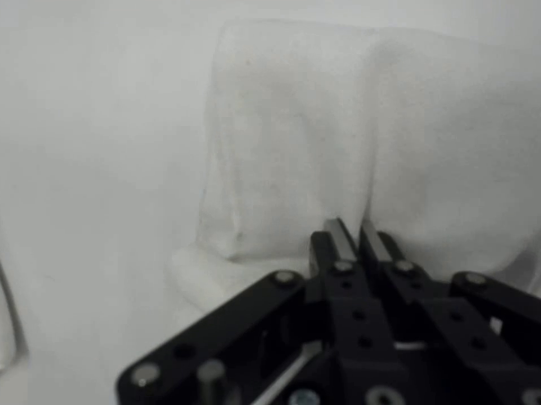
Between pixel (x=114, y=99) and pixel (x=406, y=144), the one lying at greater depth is pixel (x=114, y=99).
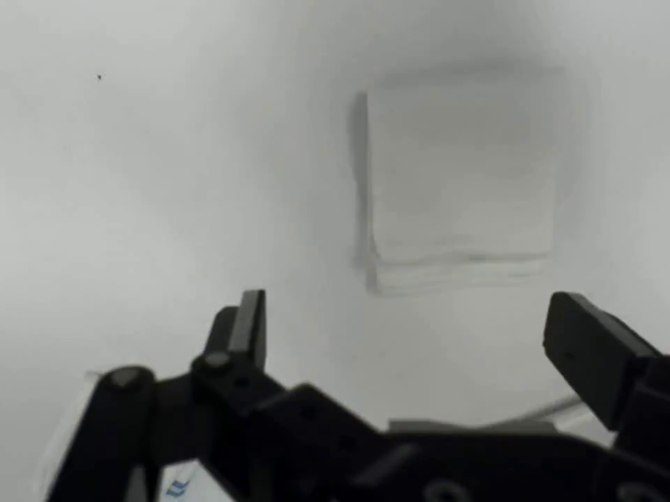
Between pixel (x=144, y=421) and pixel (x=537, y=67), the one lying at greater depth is pixel (x=537, y=67).
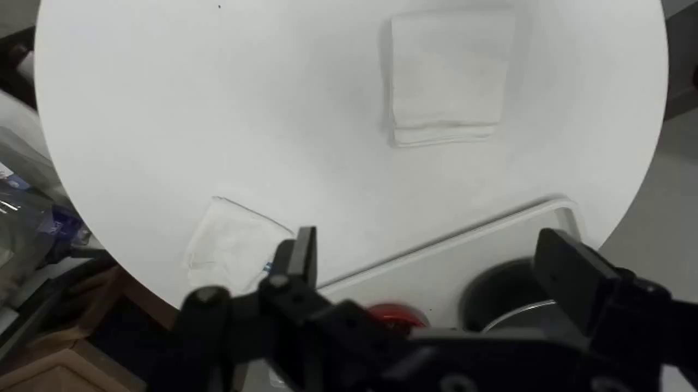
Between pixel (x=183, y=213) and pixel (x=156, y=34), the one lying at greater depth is pixel (x=183, y=213).
